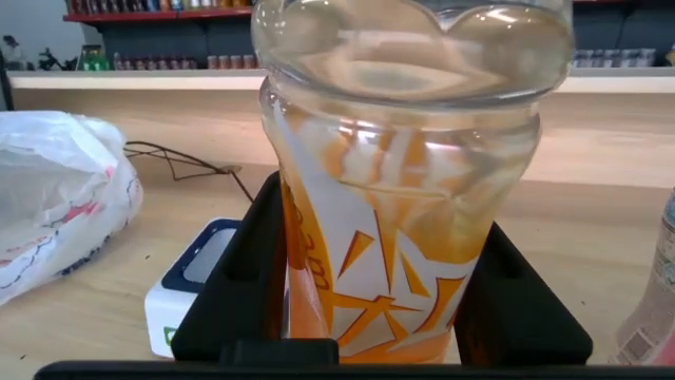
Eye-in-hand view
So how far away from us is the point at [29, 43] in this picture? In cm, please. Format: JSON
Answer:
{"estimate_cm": 187.1}
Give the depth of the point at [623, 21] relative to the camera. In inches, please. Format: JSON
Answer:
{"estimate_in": 54.6}
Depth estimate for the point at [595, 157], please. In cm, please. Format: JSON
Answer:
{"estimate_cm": 46.8}
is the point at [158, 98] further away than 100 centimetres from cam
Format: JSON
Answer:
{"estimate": false}
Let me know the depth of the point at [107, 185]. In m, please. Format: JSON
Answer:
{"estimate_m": 0.408}
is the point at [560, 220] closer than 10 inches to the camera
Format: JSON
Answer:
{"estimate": false}
